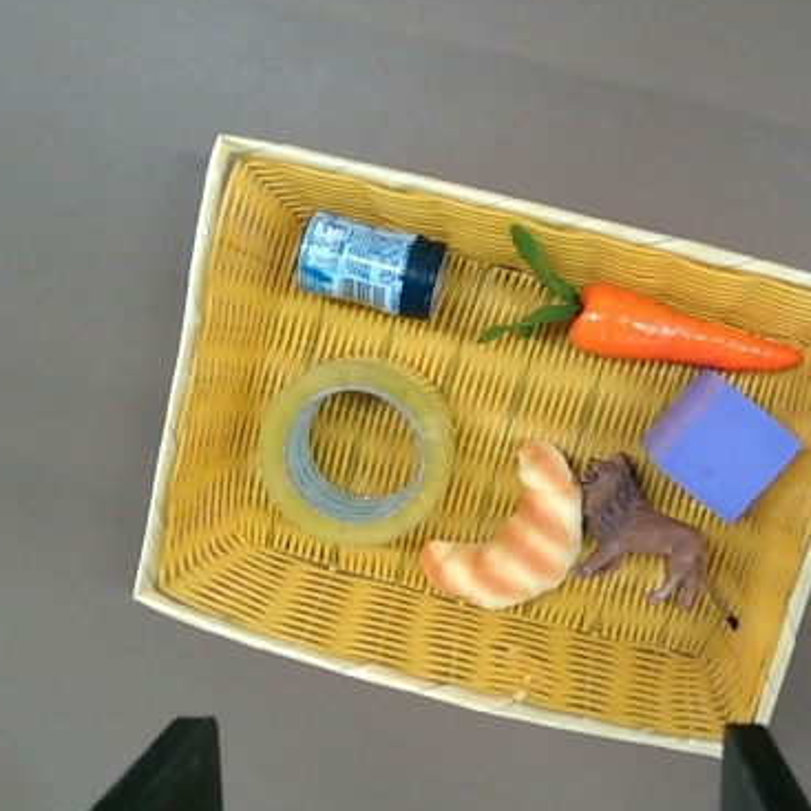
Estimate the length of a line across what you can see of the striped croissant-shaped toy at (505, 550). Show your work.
True size ≈ 10.2 cm
Edge pixels: (459, 597), (575, 481)
Size in pixels = √((575 − 459)² + (597 − 481)²) = 164 px
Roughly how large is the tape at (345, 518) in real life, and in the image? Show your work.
True size ≈ 11.4 cm
Edge pixels: (257, 453), (454, 453)
Size in pixels = 454 − 257 = 197 px
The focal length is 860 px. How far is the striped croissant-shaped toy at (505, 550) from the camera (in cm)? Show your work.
Depth = focal length × true size ÷ size in pixels = 860 × 10.2 ÷ 164 = 53.5 cm
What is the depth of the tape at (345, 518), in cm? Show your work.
Depth = focal length × true size ÷ size in pixels = 860 × 11.4 ÷ 197 = 49.8 cm
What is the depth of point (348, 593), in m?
0.552
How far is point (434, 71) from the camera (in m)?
0.511
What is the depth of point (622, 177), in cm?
52.0
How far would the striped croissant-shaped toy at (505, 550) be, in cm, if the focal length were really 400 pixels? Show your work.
Depth = focal length × true size ÷ size in pixels = 400 × 10.2 ÷ 164 = 24.9 cm
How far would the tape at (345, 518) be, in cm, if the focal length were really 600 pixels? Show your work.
Depth = focal length × true size ÷ size in pixels = 600 × 11.4 ÷ 197 = 34.7 cm
